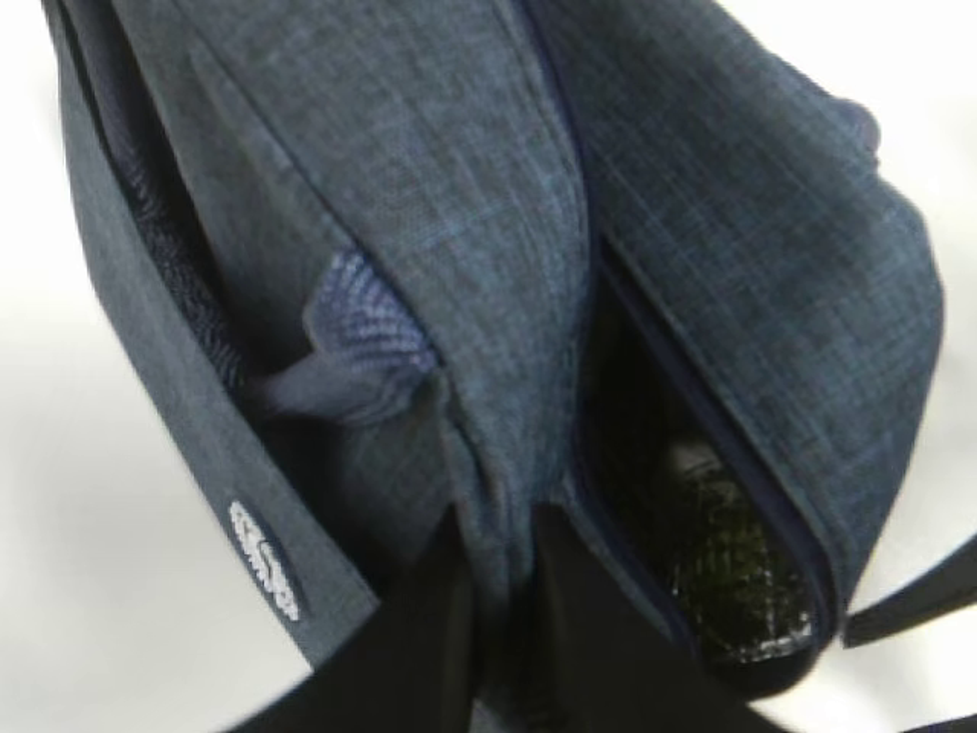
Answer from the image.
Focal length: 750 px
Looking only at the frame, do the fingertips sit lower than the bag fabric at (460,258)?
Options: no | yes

yes

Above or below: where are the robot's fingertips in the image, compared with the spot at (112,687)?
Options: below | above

above

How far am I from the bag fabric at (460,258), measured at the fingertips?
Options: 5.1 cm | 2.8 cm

5.1 cm

